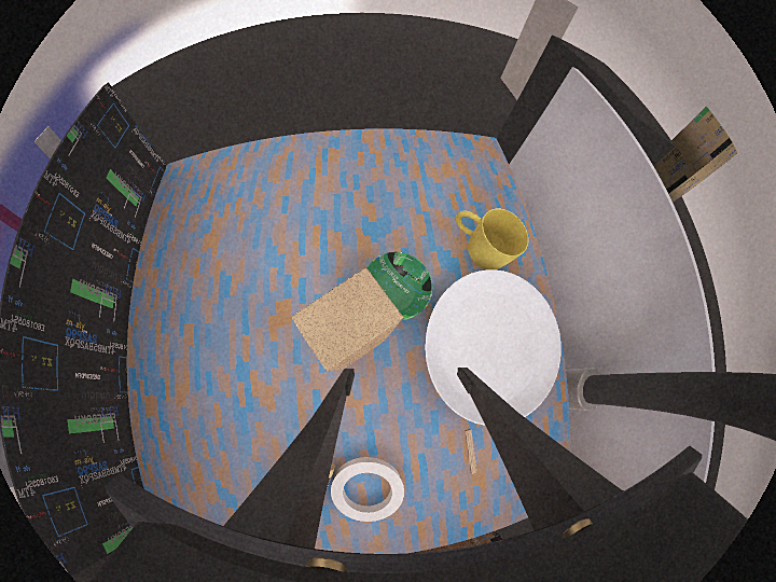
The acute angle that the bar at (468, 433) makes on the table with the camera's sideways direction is 80 deg.
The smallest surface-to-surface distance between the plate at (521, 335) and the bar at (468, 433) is 2.7 centimetres.
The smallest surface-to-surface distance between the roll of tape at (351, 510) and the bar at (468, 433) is 11.8 centimetres.
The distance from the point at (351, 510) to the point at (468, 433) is 22.6 centimetres.
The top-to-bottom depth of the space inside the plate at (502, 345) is 3.0 centimetres.
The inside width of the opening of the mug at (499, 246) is 8.8 centimetres.
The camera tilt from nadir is 17 deg.
